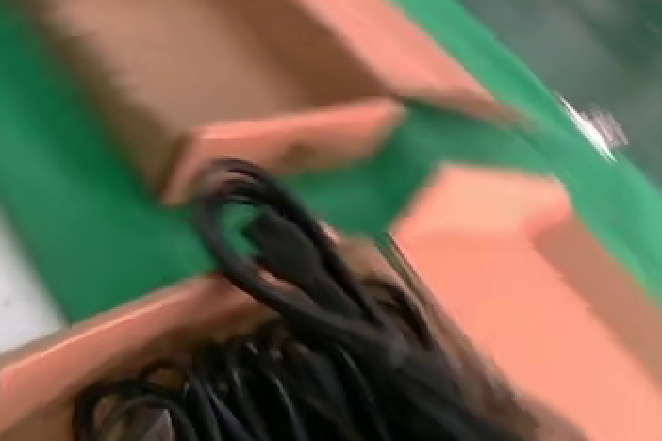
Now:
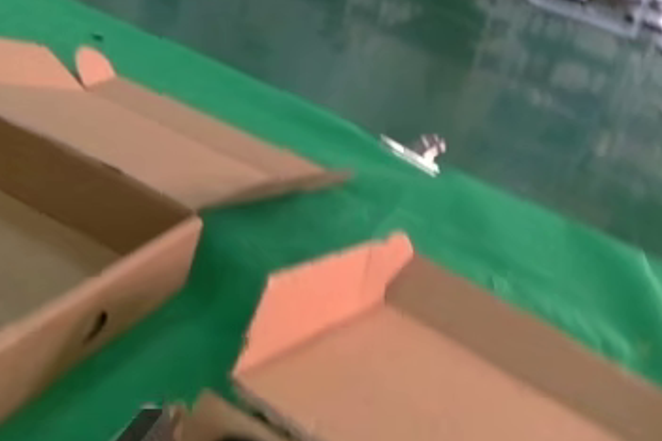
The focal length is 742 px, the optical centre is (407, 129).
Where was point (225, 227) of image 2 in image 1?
[410, 124]
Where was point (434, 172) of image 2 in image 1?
[609, 158]
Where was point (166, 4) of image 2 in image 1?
out of view
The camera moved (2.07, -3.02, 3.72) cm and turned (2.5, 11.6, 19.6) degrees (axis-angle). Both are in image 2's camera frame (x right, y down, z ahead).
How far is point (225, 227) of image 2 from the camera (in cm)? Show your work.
Same point in image 1: (410, 124)
Lens distortion: small
With the camera's turn undone = (410, 124) rotated by (-2.5, -11.6, -19.6) degrees = (264, 181)
Parallax in y = 181 − 227 = -46 px
Pixels from centre = 181 − 129 = 52 px
Depth = (focal length × move down − pixels from centre × move ahead) ÷ parallax = (742 × (-3.02) − 52 × 3.72) ÷ (-46) = (-2240.84 − 193.44) ÷ (-46) = -2434.28 ÷ (-46) = 52.9 cm
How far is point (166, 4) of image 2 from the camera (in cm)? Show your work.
Same point in image 1: out of view, so can't triangulate
Depth ≈ 297.5 cm
